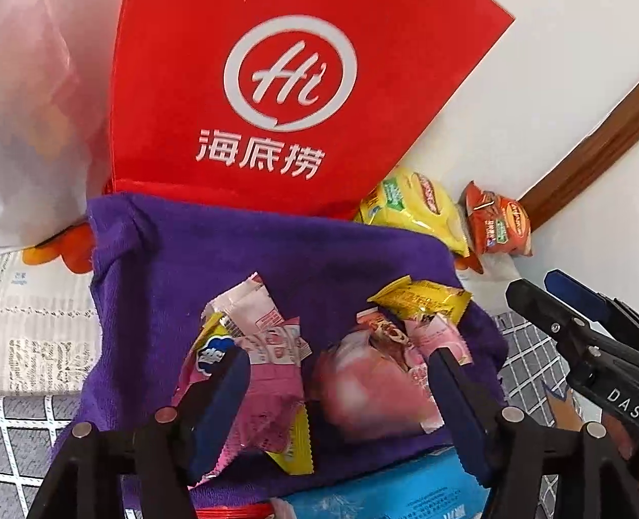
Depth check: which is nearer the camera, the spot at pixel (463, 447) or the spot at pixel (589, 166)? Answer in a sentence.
The spot at pixel (463, 447) is closer.

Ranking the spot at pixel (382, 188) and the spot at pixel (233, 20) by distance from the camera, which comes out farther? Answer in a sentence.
It would be the spot at pixel (382, 188).

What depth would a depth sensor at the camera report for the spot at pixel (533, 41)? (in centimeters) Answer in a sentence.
That's 24.5 cm.

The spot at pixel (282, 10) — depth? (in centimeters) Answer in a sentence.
The spot at pixel (282, 10) sits about 13.2 cm away.

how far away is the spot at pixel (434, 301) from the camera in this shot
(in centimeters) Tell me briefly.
26.8 cm from the camera.

